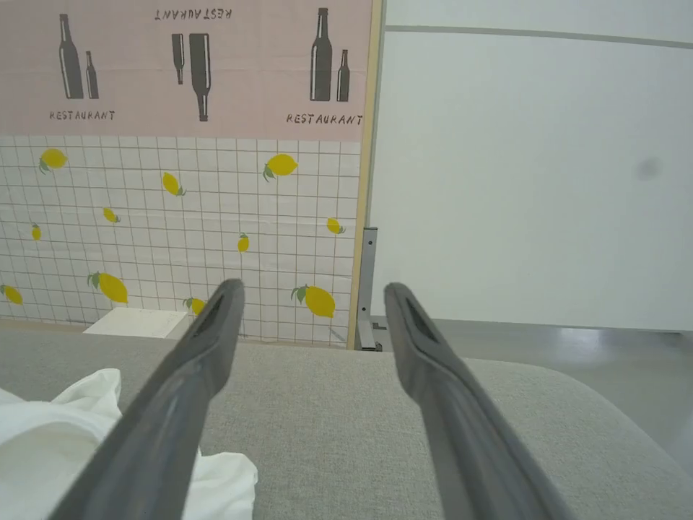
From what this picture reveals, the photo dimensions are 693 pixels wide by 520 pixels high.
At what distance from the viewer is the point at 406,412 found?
1.185ft

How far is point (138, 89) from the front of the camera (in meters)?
0.779

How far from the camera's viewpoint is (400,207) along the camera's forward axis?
106.6 centimetres

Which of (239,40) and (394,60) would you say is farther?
(394,60)

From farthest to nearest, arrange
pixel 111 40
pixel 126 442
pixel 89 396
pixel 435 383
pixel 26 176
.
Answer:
pixel 26 176 > pixel 111 40 > pixel 89 396 > pixel 435 383 > pixel 126 442

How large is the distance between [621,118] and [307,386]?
111.4 cm

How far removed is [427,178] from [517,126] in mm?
263

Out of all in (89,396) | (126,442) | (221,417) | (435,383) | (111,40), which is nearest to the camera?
(126,442)

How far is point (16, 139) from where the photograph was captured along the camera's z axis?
799mm

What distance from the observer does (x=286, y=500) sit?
0.257 metres

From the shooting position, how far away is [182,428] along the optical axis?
0.067 metres

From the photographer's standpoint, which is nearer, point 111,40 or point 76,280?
point 111,40

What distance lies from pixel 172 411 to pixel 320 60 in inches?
33.67

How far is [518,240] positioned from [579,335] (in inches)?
16.43

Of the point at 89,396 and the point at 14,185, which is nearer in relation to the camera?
the point at 89,396

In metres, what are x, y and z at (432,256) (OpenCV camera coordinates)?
(0.258, -0.010, 1.116)

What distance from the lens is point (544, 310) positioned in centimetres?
118.1

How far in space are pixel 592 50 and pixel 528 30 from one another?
0.555 ft

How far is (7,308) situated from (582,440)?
4.616 ft

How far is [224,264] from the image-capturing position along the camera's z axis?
922mm

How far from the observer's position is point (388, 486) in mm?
278

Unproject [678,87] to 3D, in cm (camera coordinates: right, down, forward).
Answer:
(86.5, -45.0, 98.8)

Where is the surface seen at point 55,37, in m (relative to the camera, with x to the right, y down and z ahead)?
(-0.677, -0.524, 0.727)
